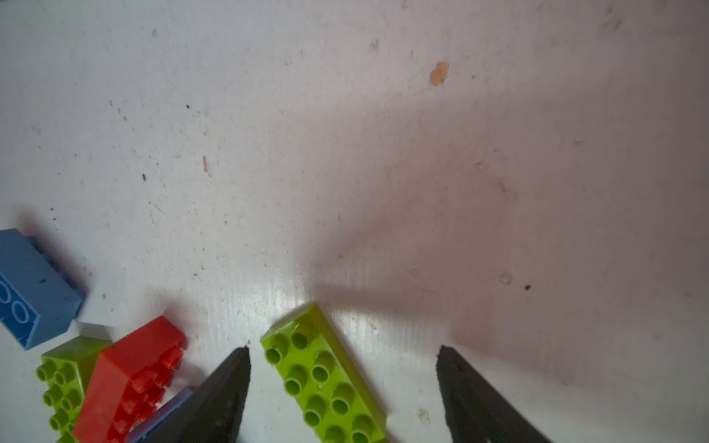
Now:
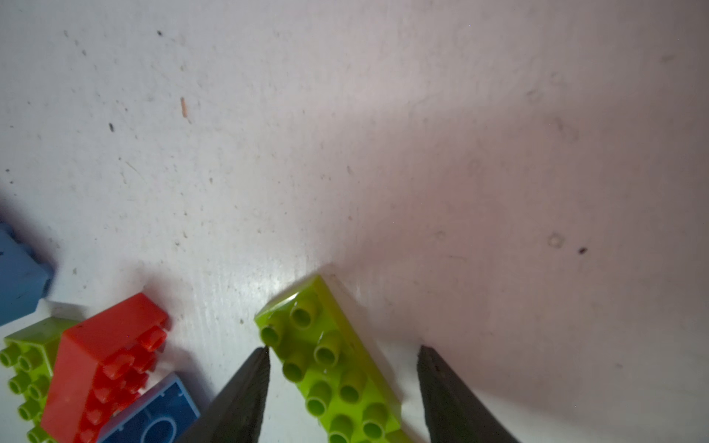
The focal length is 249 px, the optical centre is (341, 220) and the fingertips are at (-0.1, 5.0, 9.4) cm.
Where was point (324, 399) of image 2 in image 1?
[319, 411]
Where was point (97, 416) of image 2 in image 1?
[122, 426]
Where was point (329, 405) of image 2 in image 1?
[323, 417]
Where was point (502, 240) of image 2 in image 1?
[463, 278]
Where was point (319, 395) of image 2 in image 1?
[314, 407]
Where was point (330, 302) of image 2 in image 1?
[324, 326]
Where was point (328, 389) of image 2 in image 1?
[323, 402]
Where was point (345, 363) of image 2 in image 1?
[336, 379]
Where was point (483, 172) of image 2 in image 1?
[446, 223]
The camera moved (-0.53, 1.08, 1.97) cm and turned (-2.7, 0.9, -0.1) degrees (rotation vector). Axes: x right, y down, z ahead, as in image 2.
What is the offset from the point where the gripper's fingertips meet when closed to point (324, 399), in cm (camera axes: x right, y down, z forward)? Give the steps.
Same point in image 1: (319, 411)
Lens distortion: small
Corrected for the turn = (319, 411) rotated by (2.7, -0.9, 0.1) degrees = (316, 393)
Parallax in x = 316 - 324 = -8 px, too small to triangulate
Depth by eye ≈ 9.4 cm
Right of the camera ≈ -0.6 cm
Down from the camera ≈ 6.4 cm
From the fingertips = (right, down, depth) - fingertips = (-0.6, 6.4, 9.4) - (-0.1, 5.0, 9.4) = (-0.5, 1.4, 0.0) cm
Between the fingers? maybe
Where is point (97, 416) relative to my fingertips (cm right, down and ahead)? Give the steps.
Same point in image 1: (122, 426)
Lens distortion: small
Corrected for the turn = (122, 426) rotated by (2.7, -0.9, 0.1) degrees = (123, 409)
Parallax in x = 123 - 97 = 26 px
Pixels from centre = 123 - 341 = -218 px
Depth = (focal length × move right - pixels from centre × move ahead) / parallax = (249 × (-0.53) - (-218) × 1.97) / 26 = (-131.97 - (-429.46)) / 26 = 297.49 / 26 = 11.4 cm
Right of the camera ≈ -11.2 cm
Down from the camera ≈ 8.5 cm
From the fingertips = (right, down, depth) - fingertips = (-11.2, 8.5, 11.4) - (-0.1, 5.0, 9.4) = (-11.1, 3.5, 2.0) cm
Between the fingers? no
